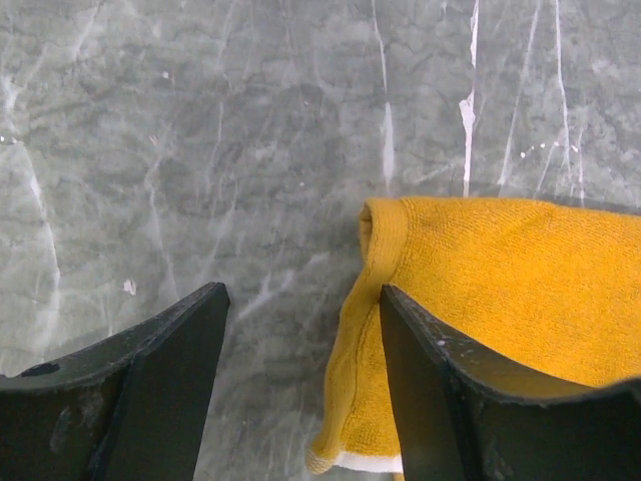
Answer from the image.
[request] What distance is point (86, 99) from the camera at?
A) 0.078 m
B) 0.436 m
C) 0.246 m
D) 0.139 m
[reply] D)
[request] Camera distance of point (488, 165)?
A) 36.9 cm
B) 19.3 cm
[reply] B)
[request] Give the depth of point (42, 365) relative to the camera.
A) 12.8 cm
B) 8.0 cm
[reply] B)
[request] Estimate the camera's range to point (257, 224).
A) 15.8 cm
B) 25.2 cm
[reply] A)
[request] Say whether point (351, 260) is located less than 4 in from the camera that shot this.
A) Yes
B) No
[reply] B)
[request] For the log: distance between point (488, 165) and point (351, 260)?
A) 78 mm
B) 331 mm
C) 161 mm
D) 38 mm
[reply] A)
